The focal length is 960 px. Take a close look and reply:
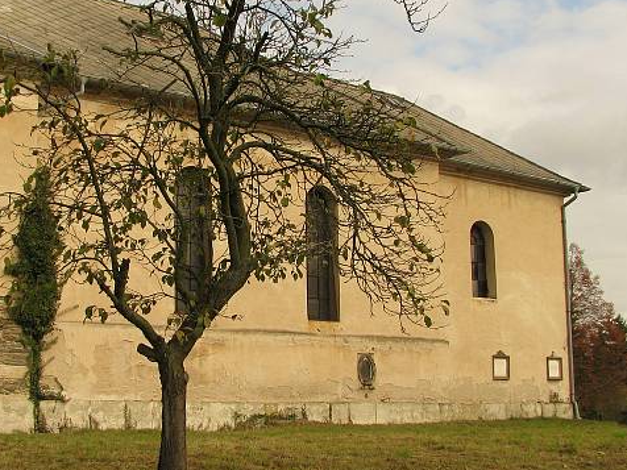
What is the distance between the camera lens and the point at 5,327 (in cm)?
1742

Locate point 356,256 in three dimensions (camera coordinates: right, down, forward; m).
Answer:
(0.33, 0.16, 7.55)

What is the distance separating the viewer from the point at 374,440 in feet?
53.2

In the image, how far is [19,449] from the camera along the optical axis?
44.2ft

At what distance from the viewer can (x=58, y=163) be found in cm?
709

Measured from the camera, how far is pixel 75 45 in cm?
2045

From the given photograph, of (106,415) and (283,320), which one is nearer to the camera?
(106,415)

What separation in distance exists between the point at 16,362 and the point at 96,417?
1.88 metres

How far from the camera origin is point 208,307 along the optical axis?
6.62m

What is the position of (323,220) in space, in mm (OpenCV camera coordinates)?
(105, -157, 10375)

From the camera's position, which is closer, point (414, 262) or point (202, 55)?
point (202, 55)

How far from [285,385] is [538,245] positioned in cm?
1041

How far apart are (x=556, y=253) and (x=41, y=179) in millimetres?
23481

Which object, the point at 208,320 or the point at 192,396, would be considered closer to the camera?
the point at 208,320

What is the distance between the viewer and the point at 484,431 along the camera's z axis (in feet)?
64.6

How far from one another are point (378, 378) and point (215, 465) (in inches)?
440

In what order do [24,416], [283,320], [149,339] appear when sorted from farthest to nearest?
[283,320] > [24,416] > [149,339]

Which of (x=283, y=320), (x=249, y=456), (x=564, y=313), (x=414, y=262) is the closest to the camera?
(x=414, y=262)

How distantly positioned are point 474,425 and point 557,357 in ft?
22.3

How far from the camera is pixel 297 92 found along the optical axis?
779 centimetres

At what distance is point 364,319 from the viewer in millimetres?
23069

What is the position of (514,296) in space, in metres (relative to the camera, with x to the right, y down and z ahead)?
(5.59, 1.72, 27.09)

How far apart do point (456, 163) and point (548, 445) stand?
11893 mm
